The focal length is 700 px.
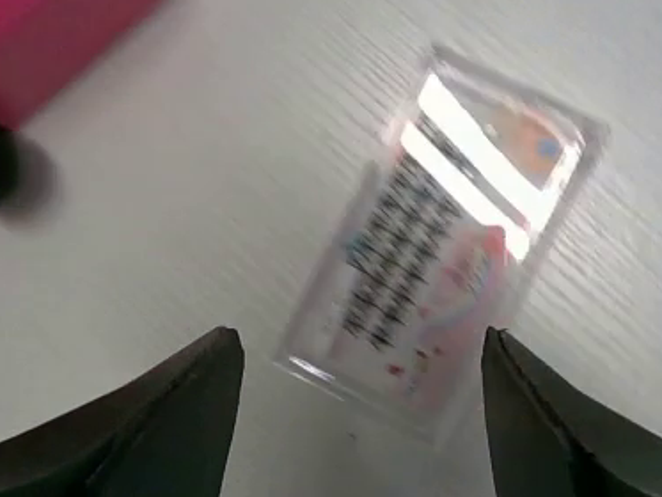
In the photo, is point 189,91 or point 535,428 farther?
point 189,91

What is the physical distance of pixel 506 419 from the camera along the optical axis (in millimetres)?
119

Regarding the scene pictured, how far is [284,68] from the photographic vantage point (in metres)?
0.24

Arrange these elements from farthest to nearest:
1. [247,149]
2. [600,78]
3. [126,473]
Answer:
[247,149]
[600,78]
[126,473]

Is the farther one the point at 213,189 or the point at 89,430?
the point at 213,189

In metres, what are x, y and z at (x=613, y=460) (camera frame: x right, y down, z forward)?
(0.033, 0.025, 0.077)

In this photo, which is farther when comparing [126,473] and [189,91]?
[189,91]

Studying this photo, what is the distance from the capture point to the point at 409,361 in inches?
9.08

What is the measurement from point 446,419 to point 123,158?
14.3 centimetres

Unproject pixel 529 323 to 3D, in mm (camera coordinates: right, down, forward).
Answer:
(65, 25, 224)

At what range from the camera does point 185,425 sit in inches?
4.46

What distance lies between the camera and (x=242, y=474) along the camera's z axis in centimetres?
24.1

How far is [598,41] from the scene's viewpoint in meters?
0.22

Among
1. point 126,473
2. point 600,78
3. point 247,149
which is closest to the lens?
point 126,473

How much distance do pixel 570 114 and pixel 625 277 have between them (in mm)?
56

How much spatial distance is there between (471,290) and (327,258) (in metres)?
0.05

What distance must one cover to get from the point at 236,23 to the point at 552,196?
0.397 feet

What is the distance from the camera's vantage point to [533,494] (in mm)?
98

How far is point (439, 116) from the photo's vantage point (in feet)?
0.75

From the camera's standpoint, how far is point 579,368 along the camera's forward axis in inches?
8.69

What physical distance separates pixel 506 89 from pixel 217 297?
120mm

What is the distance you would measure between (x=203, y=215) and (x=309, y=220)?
0.04m

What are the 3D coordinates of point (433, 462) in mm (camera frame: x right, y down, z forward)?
(35, 72, 229)
